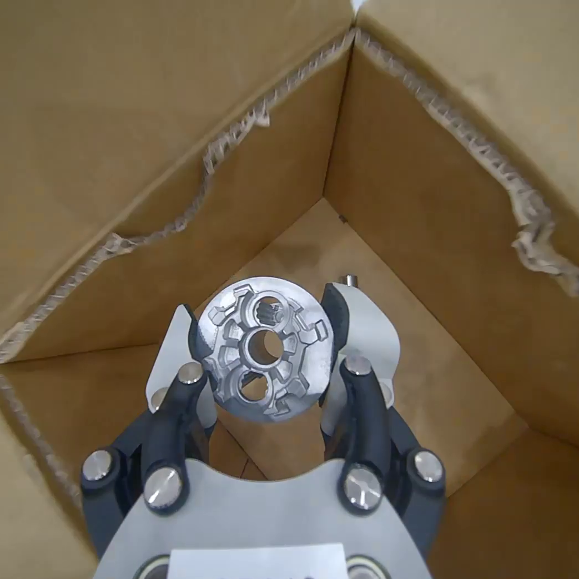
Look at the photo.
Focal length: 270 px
Horizontal move in the image needed to bring the box seen at [121, 161] to the metal hub seen at [255, 308]: right.
The metal hub seen at [255, 308] is the target; the vertical direction the box seen at [121, 161] needs to travel in the image is down.
